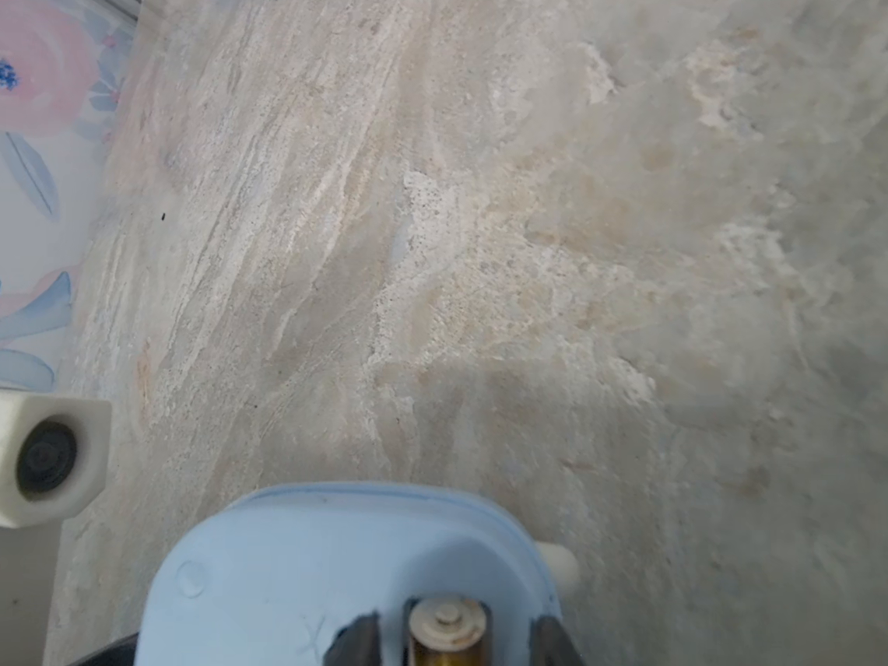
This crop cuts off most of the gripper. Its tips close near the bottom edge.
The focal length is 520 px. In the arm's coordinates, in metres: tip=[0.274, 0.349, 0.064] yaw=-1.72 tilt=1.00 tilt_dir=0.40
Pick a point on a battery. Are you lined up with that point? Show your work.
Battery: at (447, 619)
Spot straight below the gripper: (467, 648)
Error right in the picture ≈ 0.005 m (measured parallel to the ground, though from here the point appears left of the landing spot)
Error up in the picture ≈ 0.006 m
Picture right, in the arm's axes = (cos(yaw), sin(yaw)) = (cos(-1.72), sin(-1.72)) = (-0.149, -0.989)
Picture up, in the arm's axes = (-sin(yaw), cos(yaw)) = (0.989, -0.149)
Move = error right × picture right + error up × picture up = 0.005 × (-0.149, -0.989) + 0.006 × (0.989, -0.149) = (0.005, -0.006) m
Goal = tip + move = (0.274, 0.349) + (0.005, -0.006) = (0.279, 0.343) m
Distance to move = √(0.005² + (-0.006)²) = 0.008 m
Lined up (within 0.02 m)? 0.008 < 0.02, so yes
